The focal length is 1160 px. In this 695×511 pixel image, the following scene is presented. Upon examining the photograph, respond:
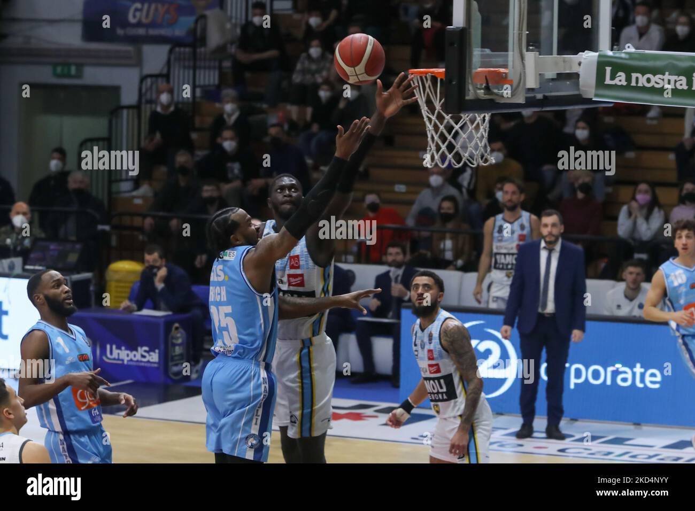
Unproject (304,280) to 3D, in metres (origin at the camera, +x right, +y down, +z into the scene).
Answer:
(-0.27, 0.16, 7.26)

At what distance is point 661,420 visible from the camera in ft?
34.8

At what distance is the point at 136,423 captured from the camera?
35.6 ft

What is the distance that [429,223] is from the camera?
46.1 feet

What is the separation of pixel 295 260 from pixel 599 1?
100 inches

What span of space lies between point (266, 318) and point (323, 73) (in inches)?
425

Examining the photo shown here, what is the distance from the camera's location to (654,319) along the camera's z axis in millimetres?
9219

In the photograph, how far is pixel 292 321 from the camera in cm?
725

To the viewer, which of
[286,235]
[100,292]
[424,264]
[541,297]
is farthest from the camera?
[100,292]

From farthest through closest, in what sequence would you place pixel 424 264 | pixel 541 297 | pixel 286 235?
pixel 424 264 → pixel 541 297 → pixel 286 235

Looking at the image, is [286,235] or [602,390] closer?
[286,235]

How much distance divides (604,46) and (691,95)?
0.91 metres

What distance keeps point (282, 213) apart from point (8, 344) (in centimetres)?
564

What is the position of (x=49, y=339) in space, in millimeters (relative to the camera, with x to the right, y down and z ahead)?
(-1647, 463, 6426)

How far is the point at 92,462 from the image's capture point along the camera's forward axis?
20.8ft

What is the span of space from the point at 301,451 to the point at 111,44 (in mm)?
13943

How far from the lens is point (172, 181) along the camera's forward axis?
15.7 meters

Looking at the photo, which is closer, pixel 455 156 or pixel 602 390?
pixel 602 390

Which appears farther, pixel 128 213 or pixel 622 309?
pixel 128 213

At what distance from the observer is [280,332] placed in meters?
7.30

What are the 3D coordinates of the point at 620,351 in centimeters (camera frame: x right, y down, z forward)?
(252, 89, 1071)
